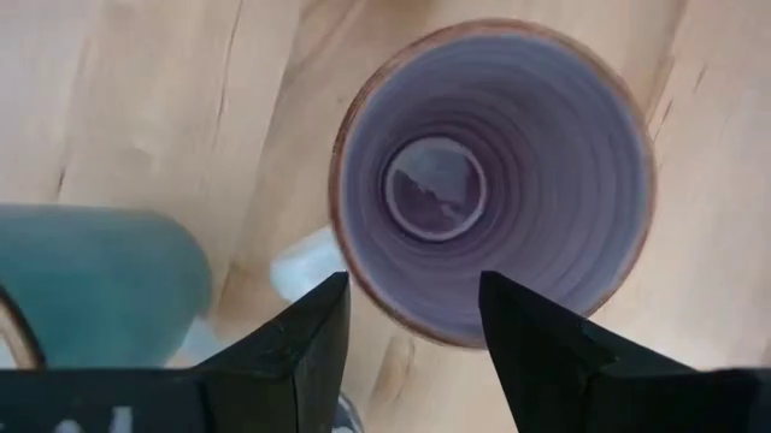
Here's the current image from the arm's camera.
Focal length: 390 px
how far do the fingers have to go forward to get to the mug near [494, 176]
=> 3.1 inches more.
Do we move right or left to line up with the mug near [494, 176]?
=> I'm going with right.
